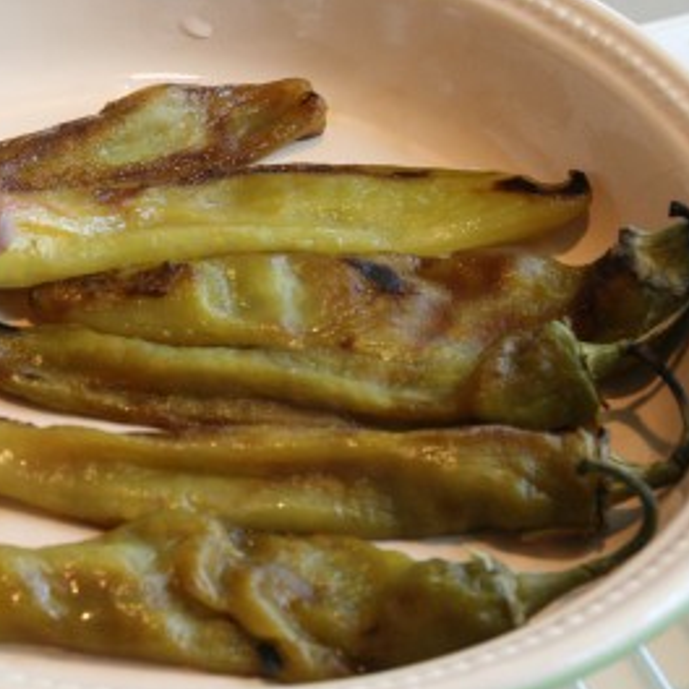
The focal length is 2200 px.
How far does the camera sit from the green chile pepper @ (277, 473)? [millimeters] 528 millimeters.
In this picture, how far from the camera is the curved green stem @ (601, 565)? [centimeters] 49.7 centimeters.
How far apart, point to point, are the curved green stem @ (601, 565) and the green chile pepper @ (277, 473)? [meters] 0.080 meters.
